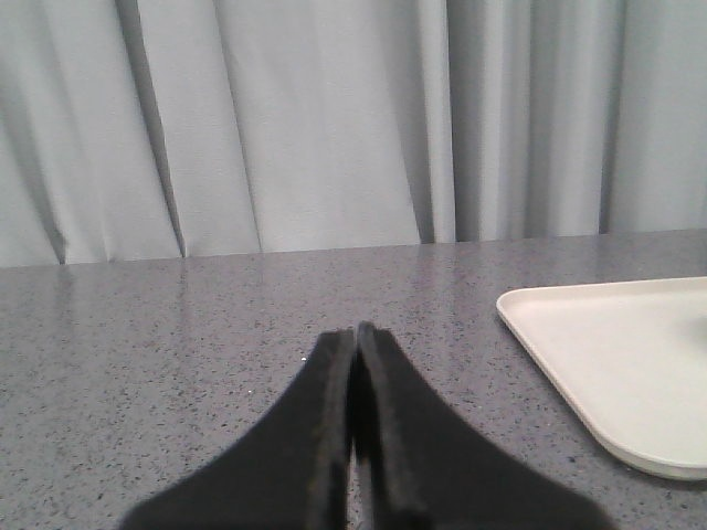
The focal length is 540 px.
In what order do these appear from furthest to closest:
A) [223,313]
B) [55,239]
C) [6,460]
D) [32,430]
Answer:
[55,239] → [223,313] → [32,430] → [6,460]

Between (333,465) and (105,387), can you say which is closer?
(333,465)

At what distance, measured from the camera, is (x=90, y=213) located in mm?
616

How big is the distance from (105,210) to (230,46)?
8.97 inches

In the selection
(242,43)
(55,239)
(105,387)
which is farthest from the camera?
(55,239)

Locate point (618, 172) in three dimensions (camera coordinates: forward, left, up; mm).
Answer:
(670, -323, 83)

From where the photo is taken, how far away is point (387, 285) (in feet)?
1.666

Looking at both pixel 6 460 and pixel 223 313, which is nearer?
pixel 6 460

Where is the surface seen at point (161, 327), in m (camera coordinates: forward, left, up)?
(0.442, 0.157, -0.071)

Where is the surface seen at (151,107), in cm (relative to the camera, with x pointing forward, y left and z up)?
(59.2, 22.0, 14.4)

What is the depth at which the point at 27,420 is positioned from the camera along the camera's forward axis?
0.321m

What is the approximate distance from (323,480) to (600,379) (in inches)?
12.08

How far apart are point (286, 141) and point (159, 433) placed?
1.256 feet

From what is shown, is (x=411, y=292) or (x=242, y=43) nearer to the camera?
(x=411, y=292)

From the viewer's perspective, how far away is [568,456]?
10.37 inches

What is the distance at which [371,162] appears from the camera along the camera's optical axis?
61.6 cm

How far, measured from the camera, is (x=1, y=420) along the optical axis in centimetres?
32.2

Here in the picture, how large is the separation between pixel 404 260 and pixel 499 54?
0.250 meters

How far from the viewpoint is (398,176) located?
623mm

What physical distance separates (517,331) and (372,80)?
338mm

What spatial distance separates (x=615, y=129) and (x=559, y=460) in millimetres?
509

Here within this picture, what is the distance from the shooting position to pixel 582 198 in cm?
64.3

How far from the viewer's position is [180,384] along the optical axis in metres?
0.352
